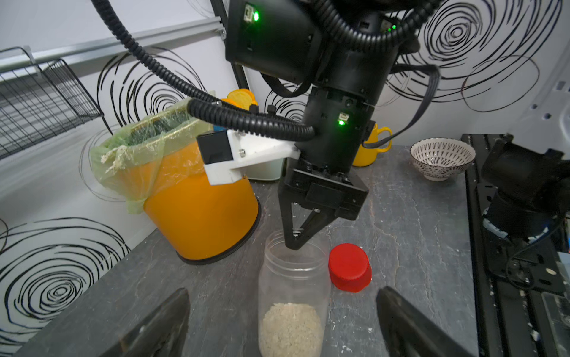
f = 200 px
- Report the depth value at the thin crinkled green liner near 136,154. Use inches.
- The depth is 11.6 inches.
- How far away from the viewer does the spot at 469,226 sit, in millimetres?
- Somewhere near 358 millimetres.
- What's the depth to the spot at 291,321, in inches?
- The camera is 8.4 inches from the spot at 291,321.
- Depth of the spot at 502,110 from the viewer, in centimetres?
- The depth is 48.3 centimetres.
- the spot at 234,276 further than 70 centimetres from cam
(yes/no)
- No.
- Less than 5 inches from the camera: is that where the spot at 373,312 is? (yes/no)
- No.
